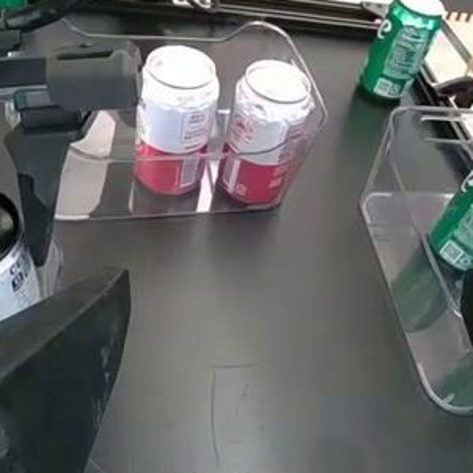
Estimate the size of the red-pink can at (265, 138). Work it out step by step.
Physical span ≈ 13.0 cm
Edges: (252, 203), (281, 61)
Apparent span = √((281 − 252)² + (203 − 61)²) = 145 px
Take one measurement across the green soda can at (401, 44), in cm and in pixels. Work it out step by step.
Physical span ≈ 6.1 cm
Edges: (378, 33), (425, 55)
Apparent span = √((425 − 378)² + (55 − 33)²) = 52 px
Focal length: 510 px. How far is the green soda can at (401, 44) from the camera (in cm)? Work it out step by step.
Depth = focal length × physical span ÷ apparent span = 510 × 6.1 ÷ 52 = 59.8 cm
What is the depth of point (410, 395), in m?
0.397
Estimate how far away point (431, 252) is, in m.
0.484
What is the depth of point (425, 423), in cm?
38.3
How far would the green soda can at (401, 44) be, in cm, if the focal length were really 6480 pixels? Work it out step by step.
Depth = focal length × physical span ÷ apparent span = 6480 × 6.1 ÷ 52 = 760.2 cm
